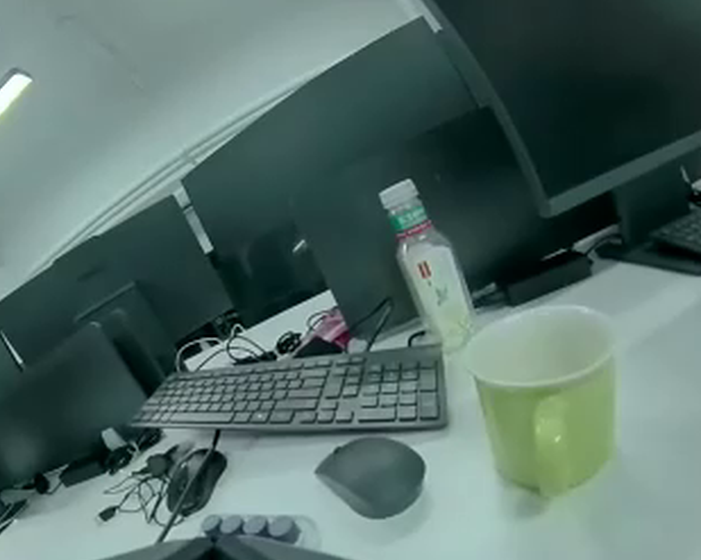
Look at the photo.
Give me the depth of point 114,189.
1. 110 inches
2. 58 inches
1. 110 inches
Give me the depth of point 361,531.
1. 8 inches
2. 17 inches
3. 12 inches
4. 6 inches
1. 8 inches
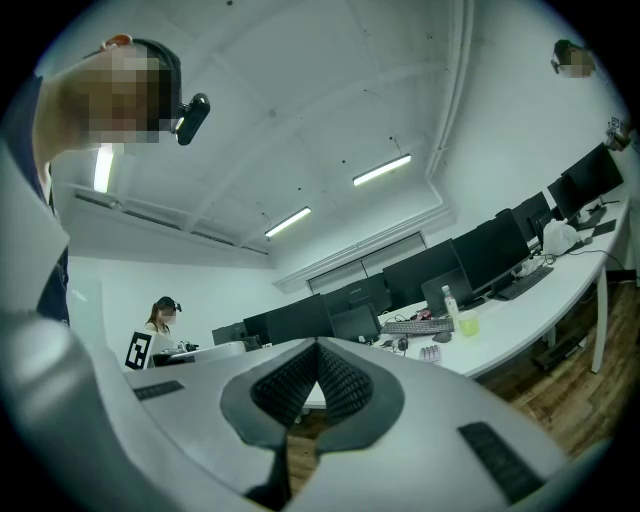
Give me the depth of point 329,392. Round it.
3 inches
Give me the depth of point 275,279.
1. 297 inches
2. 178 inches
2. 178 inches
